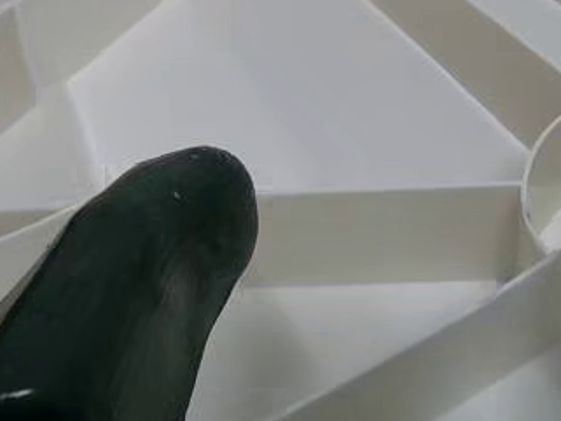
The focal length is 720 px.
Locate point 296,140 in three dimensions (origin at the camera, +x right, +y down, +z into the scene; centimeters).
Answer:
(0.5, -2.1, 21.9)

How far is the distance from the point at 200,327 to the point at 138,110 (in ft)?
0.553

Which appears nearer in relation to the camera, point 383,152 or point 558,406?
point 558,406

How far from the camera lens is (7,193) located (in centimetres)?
22.7

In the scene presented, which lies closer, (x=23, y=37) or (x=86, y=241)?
(x=86, y=241)

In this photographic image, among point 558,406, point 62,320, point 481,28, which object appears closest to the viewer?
point 62,320

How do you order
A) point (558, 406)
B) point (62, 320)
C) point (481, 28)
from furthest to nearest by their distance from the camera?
point (481, 28) → point (558, 406) → point (62, 320)

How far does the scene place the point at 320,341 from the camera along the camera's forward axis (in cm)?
16.5

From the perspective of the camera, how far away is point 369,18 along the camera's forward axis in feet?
0.828

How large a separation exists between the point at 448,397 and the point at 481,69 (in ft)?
0.344

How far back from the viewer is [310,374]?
0.159m

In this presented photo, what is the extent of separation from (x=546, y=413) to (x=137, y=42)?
0.652 feet

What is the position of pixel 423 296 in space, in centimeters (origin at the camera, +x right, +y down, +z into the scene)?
(3.4, 2.0, 16.9)

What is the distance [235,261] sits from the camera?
0.098m

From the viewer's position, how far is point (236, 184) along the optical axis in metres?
0.099

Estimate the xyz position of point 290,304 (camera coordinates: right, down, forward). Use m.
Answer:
(0.003, 0.022, 0.175)

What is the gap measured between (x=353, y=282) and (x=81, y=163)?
101mm

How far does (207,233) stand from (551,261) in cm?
8.1

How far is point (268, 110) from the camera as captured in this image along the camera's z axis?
232 mm

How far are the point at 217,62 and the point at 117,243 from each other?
0.631 ft

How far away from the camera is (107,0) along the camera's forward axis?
269 mm

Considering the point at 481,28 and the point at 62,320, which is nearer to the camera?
the point at 62,320

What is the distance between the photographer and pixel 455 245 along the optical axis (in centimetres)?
16.6
